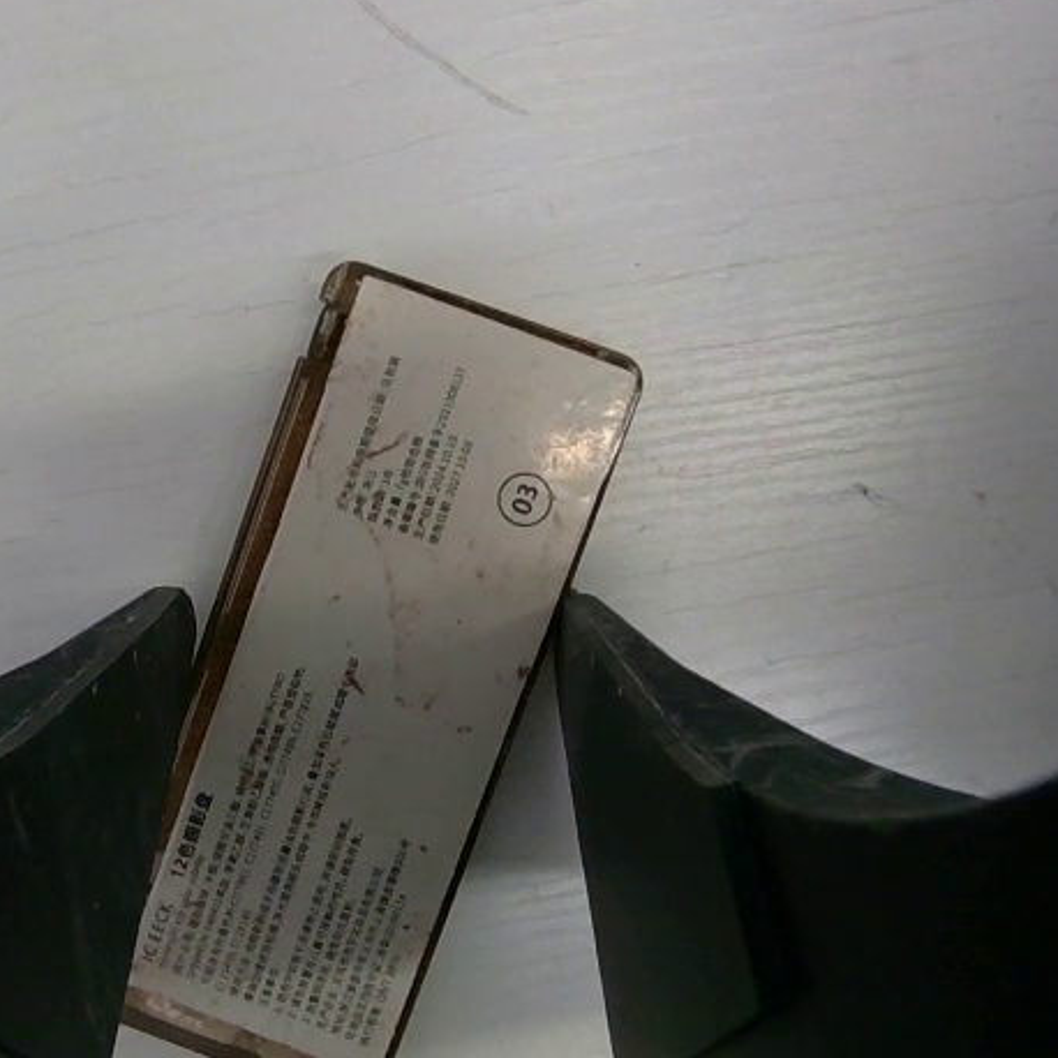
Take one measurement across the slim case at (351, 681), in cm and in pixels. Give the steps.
True size ≈ 5.2 cm
Endpoints: (205, 631), (508, 736)
Apparent size = √((508 - 205)² + (736 - 631)²) = 321 px
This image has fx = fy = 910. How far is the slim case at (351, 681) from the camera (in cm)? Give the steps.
Depth = focal length × true size / apparent size = 910 × 5.2 / 321 = 14.7 cm
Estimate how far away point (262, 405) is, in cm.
15.2
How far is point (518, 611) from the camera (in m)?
0.143
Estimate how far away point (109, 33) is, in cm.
15.0
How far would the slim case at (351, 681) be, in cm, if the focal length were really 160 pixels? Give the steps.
Depth = focal length × true size / apparent size = 160 × 5.2 / 321 = 2.6 cm
